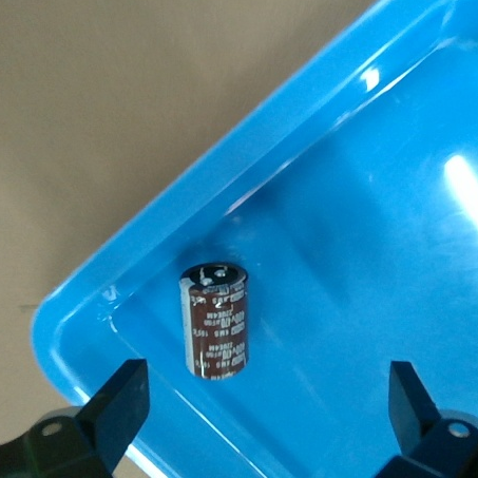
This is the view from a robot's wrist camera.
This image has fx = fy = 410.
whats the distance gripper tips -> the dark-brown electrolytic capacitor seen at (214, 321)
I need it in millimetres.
35
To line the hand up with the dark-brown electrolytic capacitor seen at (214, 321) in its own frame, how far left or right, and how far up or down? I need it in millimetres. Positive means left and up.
(24, 22)
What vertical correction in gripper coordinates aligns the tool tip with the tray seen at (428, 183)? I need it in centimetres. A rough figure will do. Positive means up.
8
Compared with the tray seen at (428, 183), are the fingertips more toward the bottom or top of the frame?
bottom
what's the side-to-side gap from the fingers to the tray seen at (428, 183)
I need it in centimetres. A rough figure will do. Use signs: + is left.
-7
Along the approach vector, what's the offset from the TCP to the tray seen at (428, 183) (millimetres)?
16
